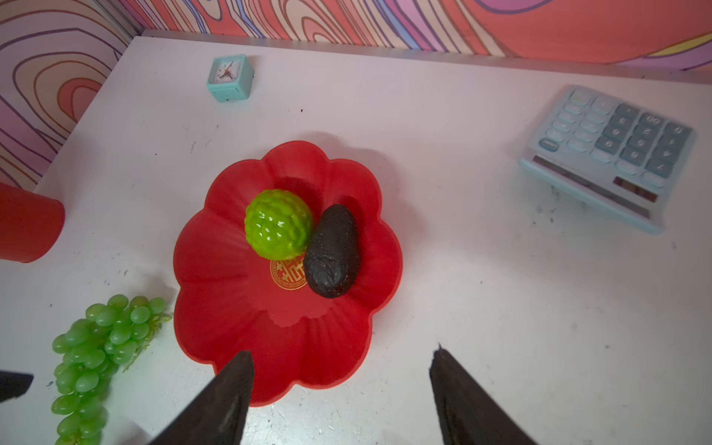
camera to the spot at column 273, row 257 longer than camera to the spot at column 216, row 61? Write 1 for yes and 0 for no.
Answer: 0
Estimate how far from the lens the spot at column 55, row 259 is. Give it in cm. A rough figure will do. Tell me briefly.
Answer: The spot at column 55, row 259 sits about 38 centimetres away.
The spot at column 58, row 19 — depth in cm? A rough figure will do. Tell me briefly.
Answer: 49 centimetres or so.
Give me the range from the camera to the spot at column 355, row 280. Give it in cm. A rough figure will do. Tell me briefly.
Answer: Maybe 26 centimetres.
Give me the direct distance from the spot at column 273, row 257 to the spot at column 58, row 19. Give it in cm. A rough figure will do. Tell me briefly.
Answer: They're about 67 centimetres apart.
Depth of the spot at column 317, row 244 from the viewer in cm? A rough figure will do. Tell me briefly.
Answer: 25 centimetres or so.
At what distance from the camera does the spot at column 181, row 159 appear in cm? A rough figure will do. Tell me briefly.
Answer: 40 centimetres.
